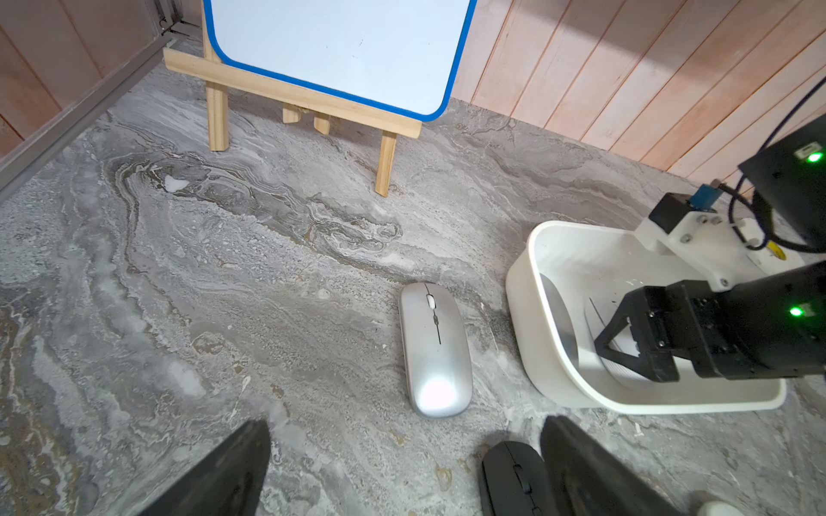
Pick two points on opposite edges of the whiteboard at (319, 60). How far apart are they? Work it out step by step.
Physical size ≈ 20.4 cm
Edges: (223, 60), (458, 60)
Apparent size = 458 − 223 = 235 px
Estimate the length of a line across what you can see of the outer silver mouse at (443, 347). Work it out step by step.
Physical size ≈ 5.4 cm
Edges: (404, 352), (467, 345)
Apparent size = √((467 − 404)² + (352 − 345)²) = 63 px
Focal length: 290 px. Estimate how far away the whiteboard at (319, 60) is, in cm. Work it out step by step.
Depth = focal length × physical size / apparent size = 290 × 20.4 / 235 = 25.2 cm
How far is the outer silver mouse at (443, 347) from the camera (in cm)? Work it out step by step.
Depth = focal length × physical size / apparent size = 290 × 5.4 / 63 = 24.9 cm
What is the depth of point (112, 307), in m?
0.216
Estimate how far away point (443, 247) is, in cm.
31.9
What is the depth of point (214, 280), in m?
0.244
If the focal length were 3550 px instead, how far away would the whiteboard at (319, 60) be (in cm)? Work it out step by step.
Depth = focal length × physical size / apparent size = 3550 × 20.4 / 235 = 308.2 cm
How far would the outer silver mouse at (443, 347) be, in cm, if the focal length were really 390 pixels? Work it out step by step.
Depth = focal length × physical size / apparent size = 390 × 5.4 / 63 = 33.4 cm
